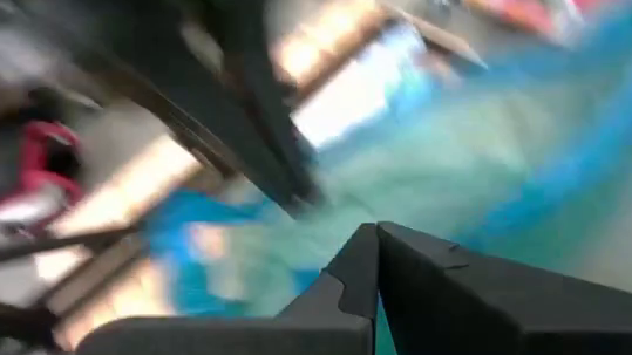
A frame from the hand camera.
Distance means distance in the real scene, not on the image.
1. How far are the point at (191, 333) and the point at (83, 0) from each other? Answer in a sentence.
The distance of the point at (191, 333) from the point at (83, 0) is about 10.8 centimeters.
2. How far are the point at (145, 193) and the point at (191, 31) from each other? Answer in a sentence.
The distance of the point at (145, 193) from the point at (191, 31) is about 60.5 centimeters.
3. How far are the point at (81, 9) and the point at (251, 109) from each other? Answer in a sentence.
The distance of the point at (81, 9) from the point at (251, 109) is about 5.3 centimeters.
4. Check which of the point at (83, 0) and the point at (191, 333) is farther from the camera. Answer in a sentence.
For the point at (83, 0) versus the point at (191, 333), the deeper object is the point at (83, 0).
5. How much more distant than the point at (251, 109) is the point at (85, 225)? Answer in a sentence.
Relative to the camera, the point at (85, 225) is deeper than the point at (251, 109) by 55.1 centimeters.
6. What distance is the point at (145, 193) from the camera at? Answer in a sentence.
The scene depth at the point at (145, 193) is 66.5 centimeters.
